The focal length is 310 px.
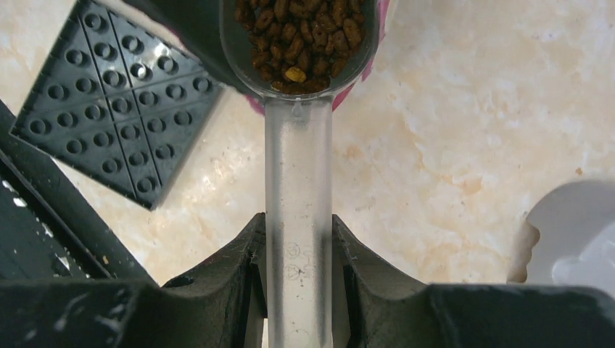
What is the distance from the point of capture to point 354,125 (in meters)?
0.272

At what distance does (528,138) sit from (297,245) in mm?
271

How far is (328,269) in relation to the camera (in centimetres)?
11.3

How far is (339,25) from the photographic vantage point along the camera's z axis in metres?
0.112

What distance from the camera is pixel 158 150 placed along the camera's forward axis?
10.25 inches

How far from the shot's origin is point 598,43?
27.5 centimetres

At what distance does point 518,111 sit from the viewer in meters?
0.277

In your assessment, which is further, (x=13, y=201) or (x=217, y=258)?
(x=13, y=201)

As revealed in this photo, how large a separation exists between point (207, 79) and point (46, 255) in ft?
0.682

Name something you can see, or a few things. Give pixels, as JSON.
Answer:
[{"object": "clear plastic scoop", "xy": [297, 188]}]

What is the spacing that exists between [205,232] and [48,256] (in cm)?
13.8

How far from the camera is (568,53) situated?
0.275 m

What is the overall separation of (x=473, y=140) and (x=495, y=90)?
0.157 feet

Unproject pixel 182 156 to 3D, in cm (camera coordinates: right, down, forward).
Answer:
(-10.5, -1.6, 26.2)

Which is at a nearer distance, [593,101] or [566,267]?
[566,267]

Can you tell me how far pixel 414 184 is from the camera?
27.9 centimetres

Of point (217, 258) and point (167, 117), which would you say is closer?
point (217, 258)

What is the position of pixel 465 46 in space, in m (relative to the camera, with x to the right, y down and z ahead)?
(0.138, -0.113, 0.271)
